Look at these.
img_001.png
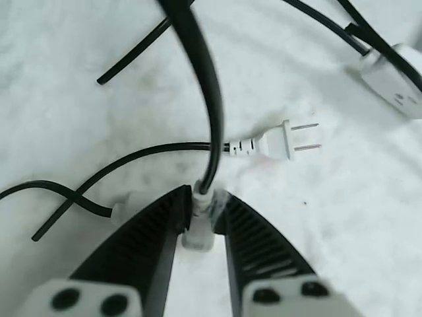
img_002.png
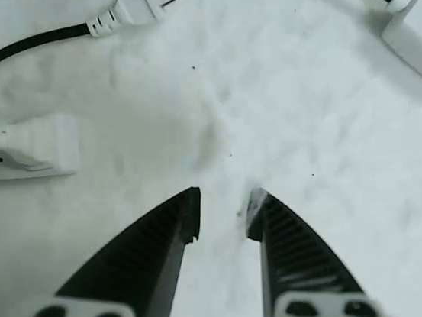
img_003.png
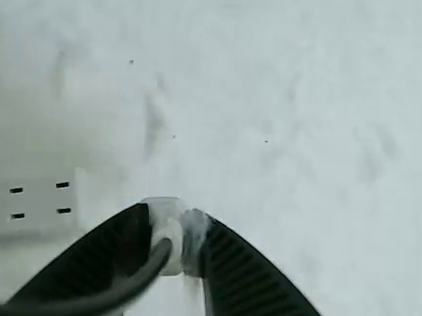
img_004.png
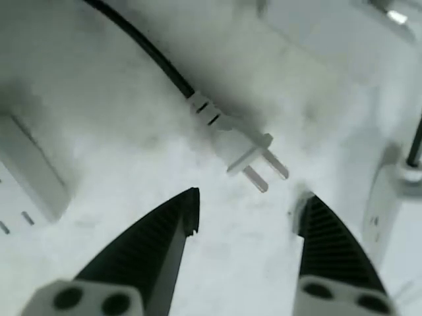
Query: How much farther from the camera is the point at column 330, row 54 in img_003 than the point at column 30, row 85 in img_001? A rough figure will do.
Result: 4 centimeters.
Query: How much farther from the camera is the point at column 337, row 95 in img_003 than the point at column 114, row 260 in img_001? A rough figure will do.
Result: 14 centimeters.
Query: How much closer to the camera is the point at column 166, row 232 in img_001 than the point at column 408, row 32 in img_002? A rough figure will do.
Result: 5 centimeters.
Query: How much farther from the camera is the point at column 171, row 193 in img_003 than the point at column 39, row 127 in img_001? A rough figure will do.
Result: 3 centimeters.
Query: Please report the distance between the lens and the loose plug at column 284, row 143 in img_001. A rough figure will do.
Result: ~18 centimeters.
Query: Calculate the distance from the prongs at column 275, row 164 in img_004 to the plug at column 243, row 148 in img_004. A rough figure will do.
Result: ~2 centimeters.
